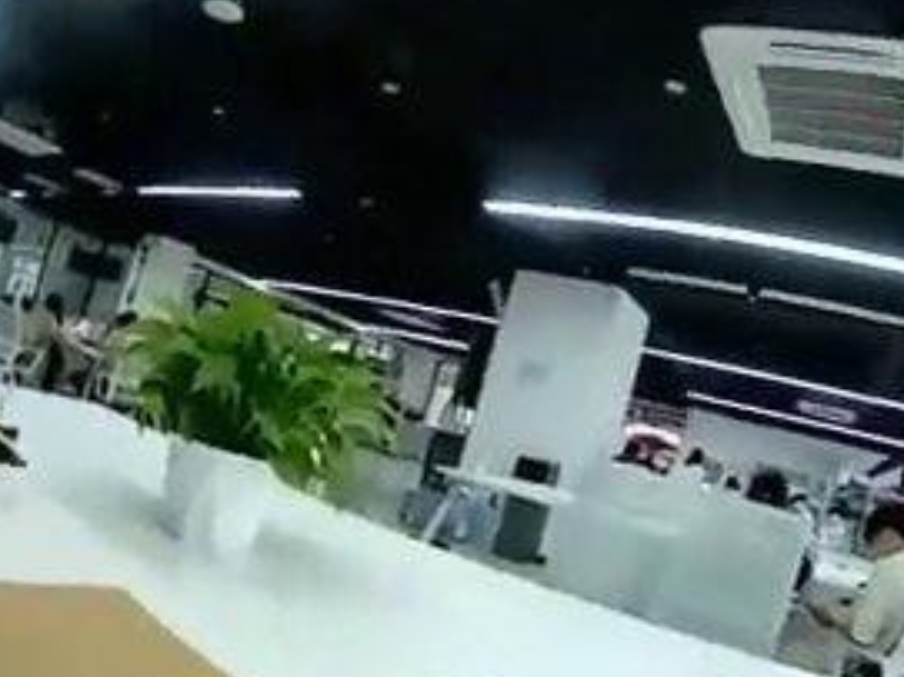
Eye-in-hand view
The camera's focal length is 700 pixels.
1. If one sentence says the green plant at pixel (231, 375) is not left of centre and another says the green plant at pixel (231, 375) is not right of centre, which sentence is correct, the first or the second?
the second
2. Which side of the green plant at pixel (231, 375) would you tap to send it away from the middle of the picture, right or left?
right
